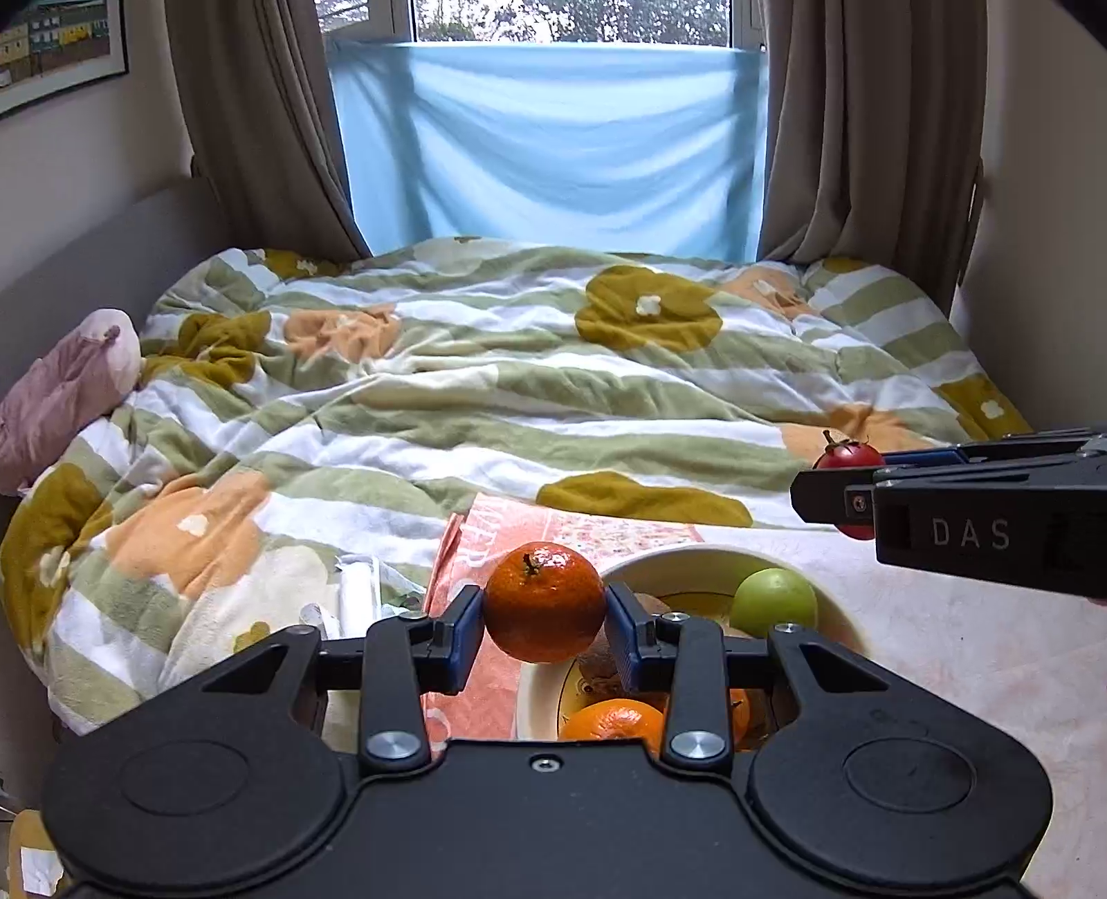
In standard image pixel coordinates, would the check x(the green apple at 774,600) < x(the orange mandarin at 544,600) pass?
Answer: no
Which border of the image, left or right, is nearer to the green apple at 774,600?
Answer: right
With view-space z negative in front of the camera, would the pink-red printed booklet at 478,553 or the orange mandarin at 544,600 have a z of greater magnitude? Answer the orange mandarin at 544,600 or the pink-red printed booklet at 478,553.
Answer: the pink-red printed booklet
